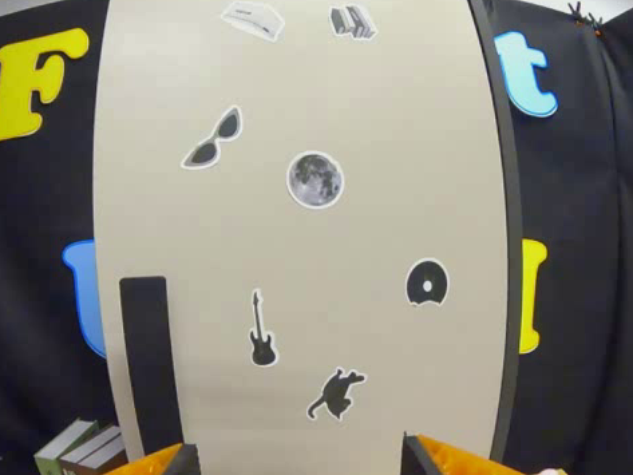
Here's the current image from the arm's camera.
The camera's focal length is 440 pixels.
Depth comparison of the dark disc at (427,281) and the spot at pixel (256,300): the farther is the dark disc at (427,281).
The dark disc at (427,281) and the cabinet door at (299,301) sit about 4.6in from each other.
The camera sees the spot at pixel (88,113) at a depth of 33.6in.
